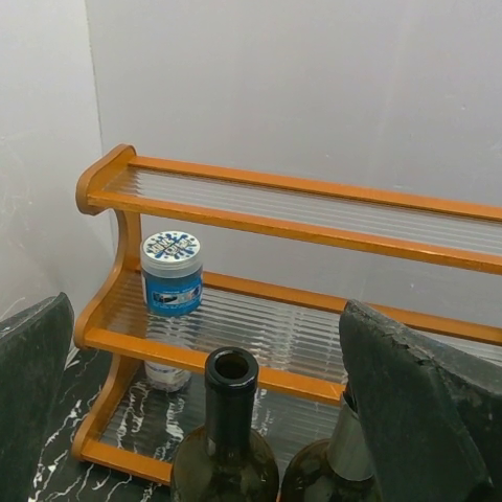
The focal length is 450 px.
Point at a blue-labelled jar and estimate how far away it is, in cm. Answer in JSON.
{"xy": [169, 248], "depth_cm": 45.8}
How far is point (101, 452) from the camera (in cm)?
48.8
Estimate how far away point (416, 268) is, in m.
0.621
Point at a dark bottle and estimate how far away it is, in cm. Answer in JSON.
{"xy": [225, 470], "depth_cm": 27.5}
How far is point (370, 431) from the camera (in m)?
0.121
